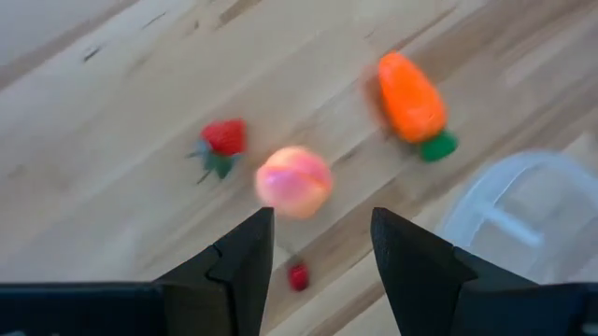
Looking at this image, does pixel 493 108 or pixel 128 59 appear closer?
pixel 128 59

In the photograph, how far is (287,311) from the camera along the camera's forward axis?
0.26m

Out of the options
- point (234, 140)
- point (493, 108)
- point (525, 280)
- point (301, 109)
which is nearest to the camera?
point (525, 280)

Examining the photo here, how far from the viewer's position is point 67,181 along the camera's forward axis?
0.21 m

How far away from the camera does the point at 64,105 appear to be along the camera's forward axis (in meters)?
0.20

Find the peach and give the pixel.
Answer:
(294,182)

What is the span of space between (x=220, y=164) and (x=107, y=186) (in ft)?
0.29

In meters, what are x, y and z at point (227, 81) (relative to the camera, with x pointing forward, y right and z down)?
(0.223, -0.055, -0.066)

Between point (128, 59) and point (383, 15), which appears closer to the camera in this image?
point (128, 59)

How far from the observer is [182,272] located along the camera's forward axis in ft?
0.20

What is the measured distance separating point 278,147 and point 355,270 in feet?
0.42

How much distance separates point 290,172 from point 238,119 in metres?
0.06

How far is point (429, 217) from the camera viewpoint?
27.2 cm

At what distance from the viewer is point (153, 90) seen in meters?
0.21

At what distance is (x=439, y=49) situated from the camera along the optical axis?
0.821ft

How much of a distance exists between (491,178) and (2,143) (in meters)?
0.38

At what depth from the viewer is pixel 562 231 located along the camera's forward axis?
302 mm

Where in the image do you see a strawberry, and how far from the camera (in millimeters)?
(222, 139), 202 millimeters

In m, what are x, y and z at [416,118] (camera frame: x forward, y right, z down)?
(0.224, 0.085, -0.039)
